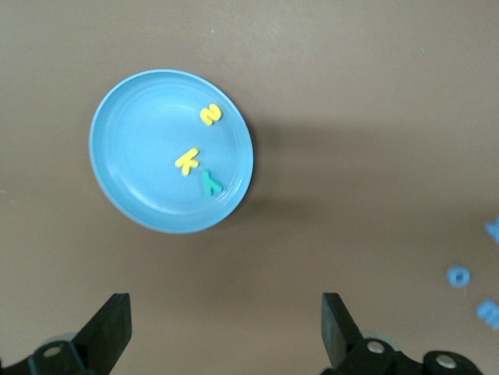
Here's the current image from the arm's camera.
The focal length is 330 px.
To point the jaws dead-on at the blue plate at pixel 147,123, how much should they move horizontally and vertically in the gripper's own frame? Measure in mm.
Go 111 mm to the left and 106 mm up.
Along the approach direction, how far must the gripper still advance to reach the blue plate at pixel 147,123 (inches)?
Approx. 9.3 in.
